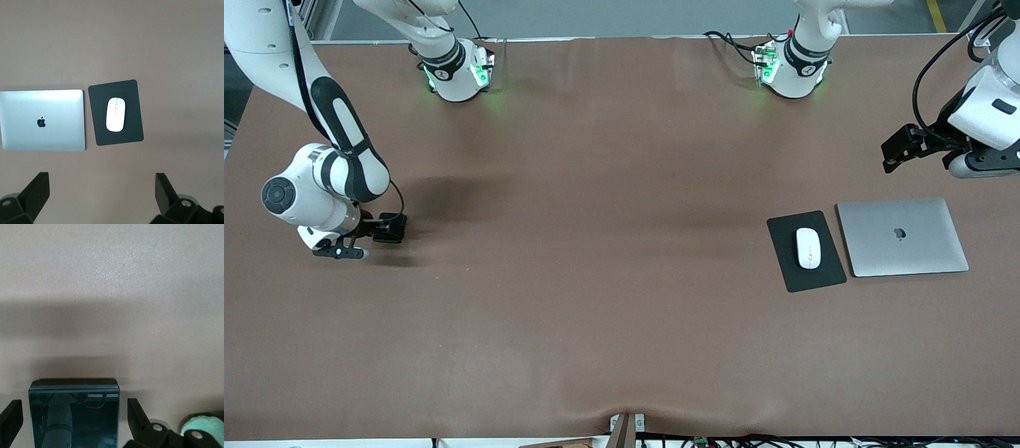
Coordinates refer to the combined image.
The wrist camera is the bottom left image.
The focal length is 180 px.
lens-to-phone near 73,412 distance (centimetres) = 14.2
